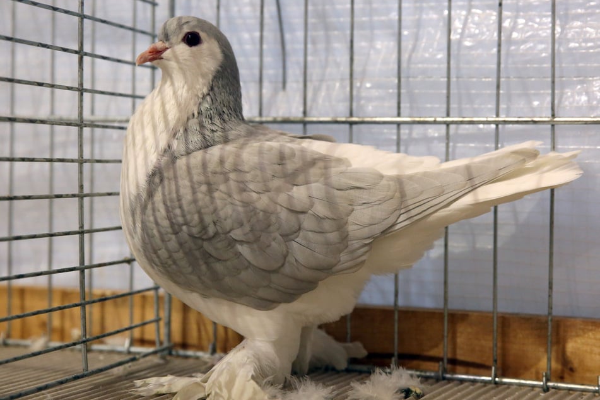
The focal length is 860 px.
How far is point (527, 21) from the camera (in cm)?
66.7
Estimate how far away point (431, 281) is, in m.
0.697
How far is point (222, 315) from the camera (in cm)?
58.6
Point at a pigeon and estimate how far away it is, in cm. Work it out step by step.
Position in the image: (281, 212)
Edge pixels: (123, 190), (571, 180)
Apparent span = √((571 - 123)² + (190 - 180)²) = 448 px
Physical span ≈ 29.5 cm
Distance = focal length × physical span / apparent span = 860 × 29.5 / 448 = 56.6 cm
